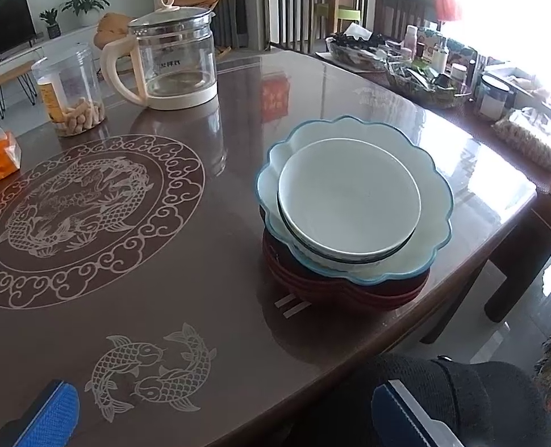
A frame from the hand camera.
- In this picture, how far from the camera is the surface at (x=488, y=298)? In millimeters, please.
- around 928mm
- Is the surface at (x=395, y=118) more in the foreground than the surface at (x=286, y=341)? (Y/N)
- N
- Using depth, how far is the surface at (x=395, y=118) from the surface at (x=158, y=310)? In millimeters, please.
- around 528mm
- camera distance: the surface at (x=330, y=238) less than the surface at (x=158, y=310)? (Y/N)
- Y
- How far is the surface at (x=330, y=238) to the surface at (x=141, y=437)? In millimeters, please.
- around 208mm
